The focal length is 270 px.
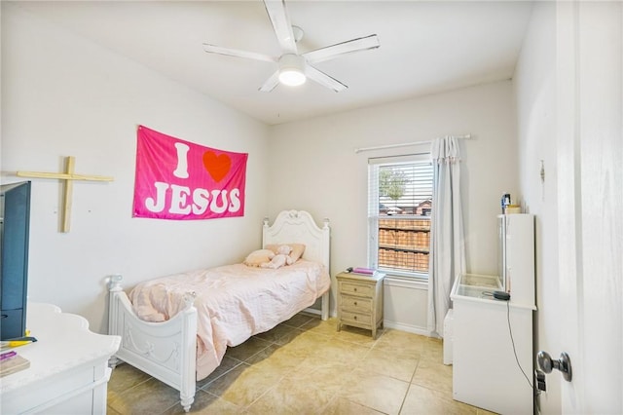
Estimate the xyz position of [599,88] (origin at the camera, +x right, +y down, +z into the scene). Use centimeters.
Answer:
(58, -24, 55)

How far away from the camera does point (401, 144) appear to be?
10.4 feet

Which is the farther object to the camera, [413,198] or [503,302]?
[413,198]

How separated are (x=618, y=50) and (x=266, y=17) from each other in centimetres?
194

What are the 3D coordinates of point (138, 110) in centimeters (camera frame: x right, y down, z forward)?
(-161, -90, 253)

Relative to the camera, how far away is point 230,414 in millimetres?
1781

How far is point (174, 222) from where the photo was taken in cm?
286

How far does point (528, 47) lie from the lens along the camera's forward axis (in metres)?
1.93

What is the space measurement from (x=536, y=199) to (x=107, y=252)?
324cm

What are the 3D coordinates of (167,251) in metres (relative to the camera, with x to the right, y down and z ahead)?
(-1.47, 0.45, 2.79)

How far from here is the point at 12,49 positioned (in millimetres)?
1826

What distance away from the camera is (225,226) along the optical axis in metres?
3.46

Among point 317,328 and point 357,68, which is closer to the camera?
point 357,68

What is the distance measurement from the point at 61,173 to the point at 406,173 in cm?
322

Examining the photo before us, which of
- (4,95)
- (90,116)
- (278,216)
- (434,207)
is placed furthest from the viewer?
(278,216)

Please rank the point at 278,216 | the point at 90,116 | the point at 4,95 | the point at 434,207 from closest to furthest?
1. the point at 4,95
2. the point at 90,116
3. the point at 434,207
4. the point at 278,216

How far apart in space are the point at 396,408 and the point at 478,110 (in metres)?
2.80

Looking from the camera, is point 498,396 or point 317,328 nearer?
point 498,396

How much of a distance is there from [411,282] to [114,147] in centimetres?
326

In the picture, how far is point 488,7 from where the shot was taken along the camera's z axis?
69.8 inches

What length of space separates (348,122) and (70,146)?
283cm

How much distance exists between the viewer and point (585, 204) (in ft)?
1.99

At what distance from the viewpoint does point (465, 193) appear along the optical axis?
2.85 m
